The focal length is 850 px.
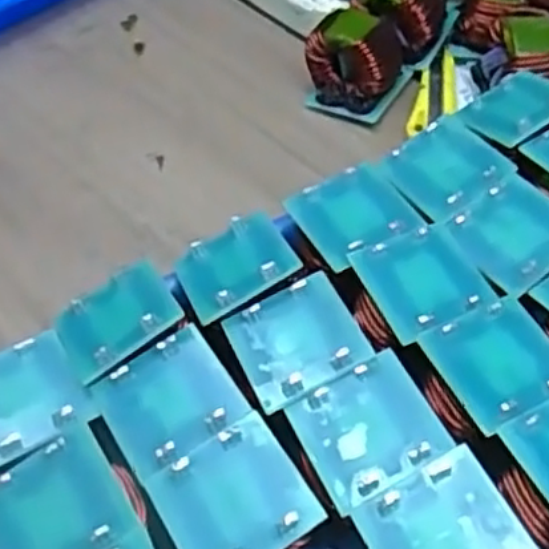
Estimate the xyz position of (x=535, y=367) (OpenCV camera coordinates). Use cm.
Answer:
(9.4, 3.4, 30.3)

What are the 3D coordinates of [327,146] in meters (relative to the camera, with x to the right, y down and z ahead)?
(0.029, -0.070, 0.461)

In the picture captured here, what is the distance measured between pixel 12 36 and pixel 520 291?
0.373m

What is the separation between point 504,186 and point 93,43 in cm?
30.3

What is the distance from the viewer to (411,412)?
296 mm

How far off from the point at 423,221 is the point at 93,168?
0.197 metres

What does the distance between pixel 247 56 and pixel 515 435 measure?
313mm

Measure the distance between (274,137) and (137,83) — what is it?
0.332 ft

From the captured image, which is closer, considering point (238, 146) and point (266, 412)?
point (266, 412)

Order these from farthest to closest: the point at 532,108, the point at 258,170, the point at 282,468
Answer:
the point at 258,170
the point at 532,108
the point at 282,468

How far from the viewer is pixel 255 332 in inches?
13.00

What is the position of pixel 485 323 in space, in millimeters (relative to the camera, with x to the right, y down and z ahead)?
(80, 18, 318)

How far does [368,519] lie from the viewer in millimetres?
280

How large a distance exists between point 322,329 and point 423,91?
19.8cm

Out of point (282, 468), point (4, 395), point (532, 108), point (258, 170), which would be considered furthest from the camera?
point (258, 170)

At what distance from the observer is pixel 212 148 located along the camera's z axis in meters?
0.469

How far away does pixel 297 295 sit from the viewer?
13.16 inches

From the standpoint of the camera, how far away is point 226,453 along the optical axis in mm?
297

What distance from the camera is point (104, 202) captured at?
0.451 m

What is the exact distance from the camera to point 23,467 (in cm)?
30.7

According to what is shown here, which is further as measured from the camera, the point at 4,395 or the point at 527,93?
the point at 527,93

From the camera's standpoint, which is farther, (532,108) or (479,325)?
(532,108)

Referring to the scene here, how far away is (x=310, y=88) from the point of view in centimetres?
48.4
